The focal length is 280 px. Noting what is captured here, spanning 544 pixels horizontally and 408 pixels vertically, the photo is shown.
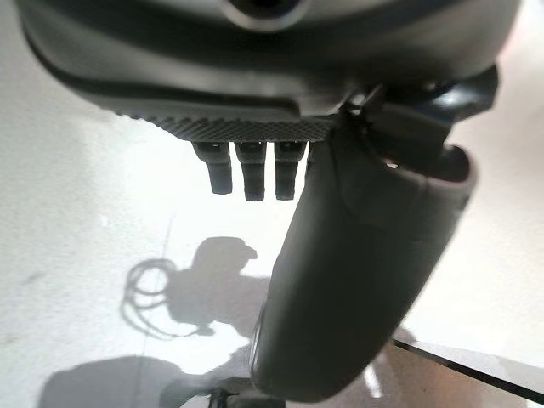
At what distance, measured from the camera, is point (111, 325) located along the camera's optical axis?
1.364 ft

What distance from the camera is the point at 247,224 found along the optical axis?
547 mm

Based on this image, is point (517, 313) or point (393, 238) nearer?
point (393, 238)

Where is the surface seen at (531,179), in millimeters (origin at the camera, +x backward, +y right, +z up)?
(-788, 724, 61)

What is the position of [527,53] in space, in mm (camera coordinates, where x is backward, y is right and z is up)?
(-1077, 979, 582)

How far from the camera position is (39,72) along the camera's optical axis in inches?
21.15

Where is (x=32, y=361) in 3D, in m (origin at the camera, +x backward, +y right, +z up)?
(-0.385, -0.344, -0.225)

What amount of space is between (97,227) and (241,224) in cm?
24.2

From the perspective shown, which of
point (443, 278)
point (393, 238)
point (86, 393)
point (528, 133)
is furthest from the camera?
point (528, 133)

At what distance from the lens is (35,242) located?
0.425 meters

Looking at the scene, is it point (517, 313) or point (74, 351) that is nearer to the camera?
point (74, 351)

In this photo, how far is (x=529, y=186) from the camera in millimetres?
774

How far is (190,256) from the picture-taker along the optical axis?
488mm

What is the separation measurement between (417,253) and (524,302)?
0.791m

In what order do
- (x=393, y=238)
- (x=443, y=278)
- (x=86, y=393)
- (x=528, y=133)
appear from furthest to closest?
1. (x=528, y=133)
2. (x=443, y=278)
3. (x=86, y=393)
4. (x=393, y=238)

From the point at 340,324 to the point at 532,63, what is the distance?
1486mm

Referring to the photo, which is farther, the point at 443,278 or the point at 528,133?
the point at 528,133

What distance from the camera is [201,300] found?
0.469 metres

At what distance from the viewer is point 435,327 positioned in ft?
1.799

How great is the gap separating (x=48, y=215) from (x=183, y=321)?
0.275m

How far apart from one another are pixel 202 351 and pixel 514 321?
0.648 meters

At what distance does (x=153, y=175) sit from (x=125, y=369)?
314 millimetres

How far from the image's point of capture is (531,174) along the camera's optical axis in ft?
2.613
